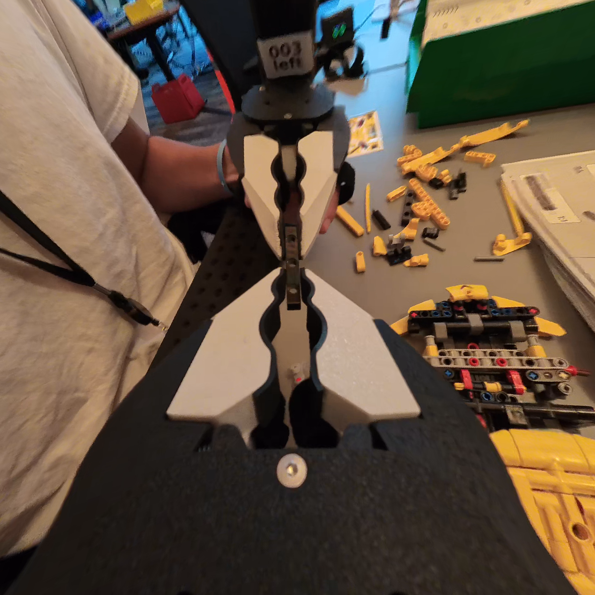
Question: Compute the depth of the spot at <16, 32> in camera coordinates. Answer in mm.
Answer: ~180 mm

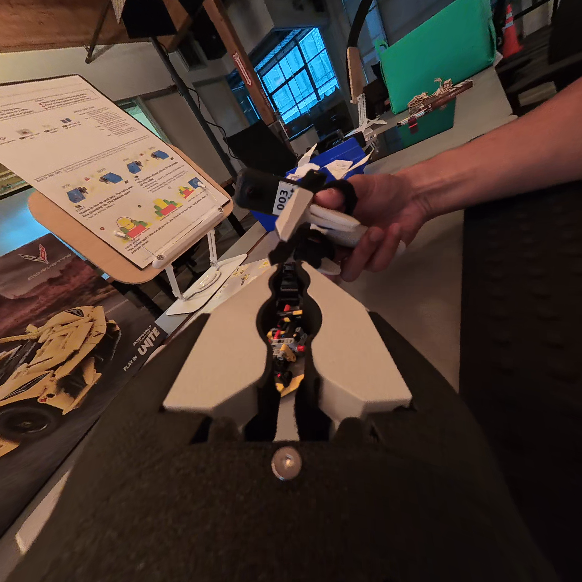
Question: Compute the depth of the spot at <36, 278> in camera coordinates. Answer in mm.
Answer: ~389 mm

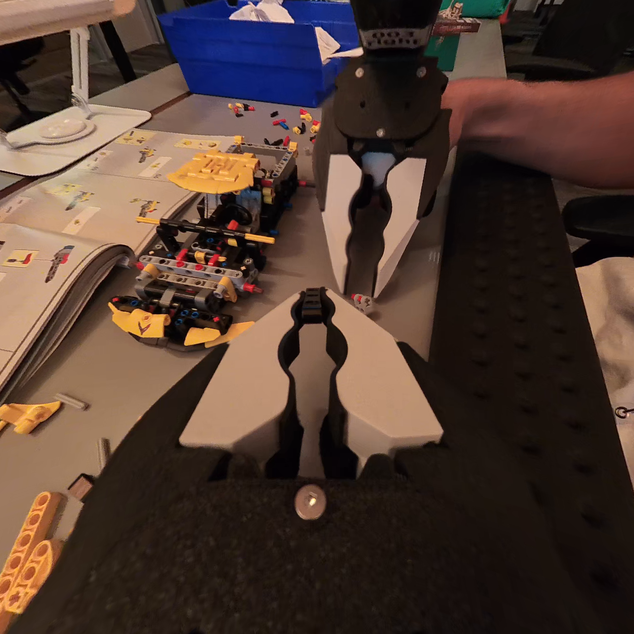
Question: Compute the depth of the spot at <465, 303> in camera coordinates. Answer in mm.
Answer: ~193 mm

